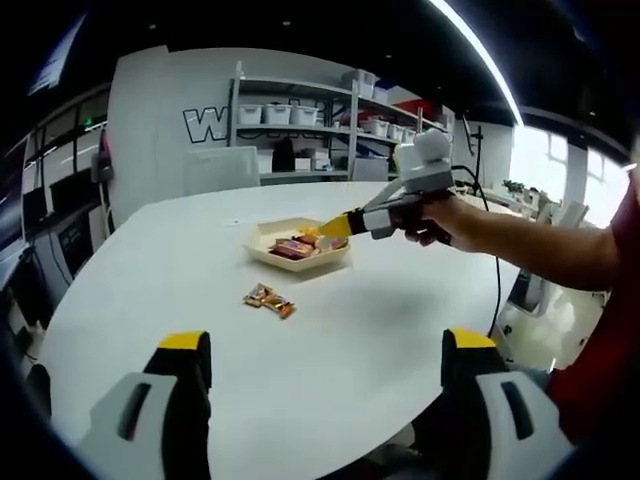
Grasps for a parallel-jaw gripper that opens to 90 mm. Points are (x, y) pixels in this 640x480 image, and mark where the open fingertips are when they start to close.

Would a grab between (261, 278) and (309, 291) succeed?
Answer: No

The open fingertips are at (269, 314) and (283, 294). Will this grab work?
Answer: Yes

